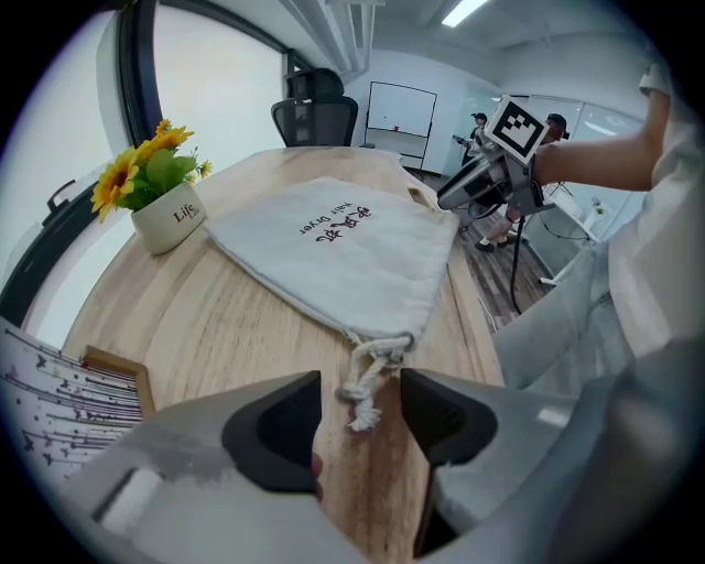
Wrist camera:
I want to know how far the knotted drawstring at (365, 380) is from the camera.
=> The knotted drawstring at (365, 380) appears at a camera distance of 9.7 cm.
I'd like the distance from the camera to the surface at (423, 237).
=> The distance between the lens and the surface at (423, 237) is 19.9 cm.
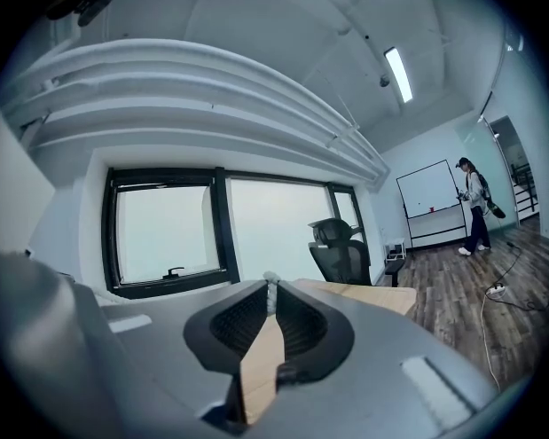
I want to know how far the surface at (349, 148) is from the camera.
=> The surface at (349, 148) appears at a camera distance of 148.4 cm.
I'd like the distance from the camera to the surface at (172, 224).
=> The distance between the lens and the surface at (172, 224) is 87.2 cm.
